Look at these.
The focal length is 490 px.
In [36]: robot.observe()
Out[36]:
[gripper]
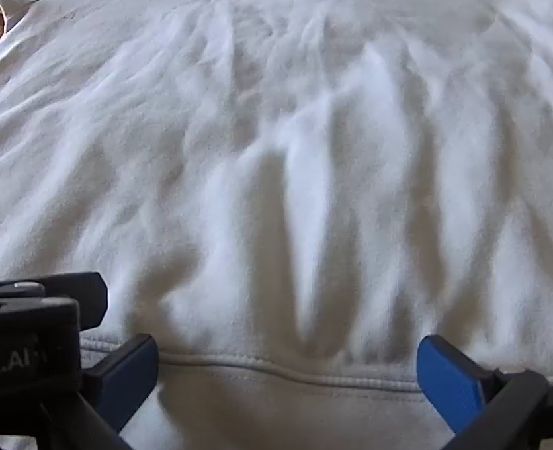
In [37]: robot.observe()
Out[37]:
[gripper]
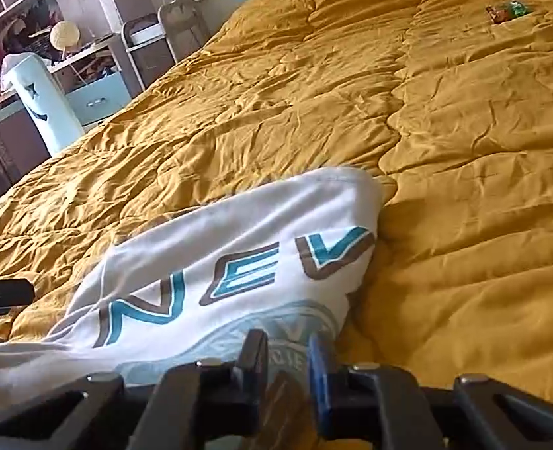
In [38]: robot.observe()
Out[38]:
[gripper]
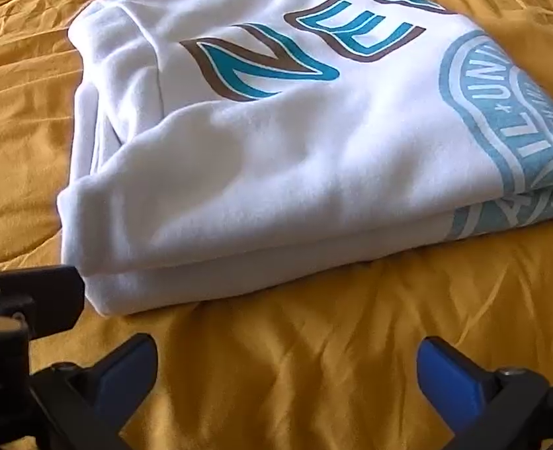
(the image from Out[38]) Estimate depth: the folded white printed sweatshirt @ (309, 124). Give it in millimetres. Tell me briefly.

Roughly 211 mm.

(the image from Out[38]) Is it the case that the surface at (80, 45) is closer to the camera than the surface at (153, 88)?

No.

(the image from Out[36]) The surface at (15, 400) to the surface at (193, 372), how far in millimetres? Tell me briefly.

I get 78 mm.

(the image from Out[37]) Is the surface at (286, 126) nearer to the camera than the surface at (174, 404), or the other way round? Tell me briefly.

It's the surface at (174, 404).

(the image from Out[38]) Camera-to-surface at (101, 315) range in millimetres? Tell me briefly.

Depth: 179 mm.

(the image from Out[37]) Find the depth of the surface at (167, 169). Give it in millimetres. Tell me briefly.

I'd say 699 mm.

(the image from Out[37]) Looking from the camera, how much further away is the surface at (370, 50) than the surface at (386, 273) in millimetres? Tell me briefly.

The surface at (370, 50) sits 740 mm further back.

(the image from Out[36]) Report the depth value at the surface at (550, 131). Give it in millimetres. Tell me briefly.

Roughly 215 mm from the viewpoint.

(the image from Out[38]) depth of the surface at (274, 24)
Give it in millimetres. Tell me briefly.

It's roughly 298 mm from the lens.

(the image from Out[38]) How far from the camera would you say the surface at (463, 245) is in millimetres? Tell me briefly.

196 mm.

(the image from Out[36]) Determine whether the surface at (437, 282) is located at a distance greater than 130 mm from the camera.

Yes.

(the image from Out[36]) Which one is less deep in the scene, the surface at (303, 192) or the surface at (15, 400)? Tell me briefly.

Should be the surface at (15, 400).

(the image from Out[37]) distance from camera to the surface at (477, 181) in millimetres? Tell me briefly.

383 mm.

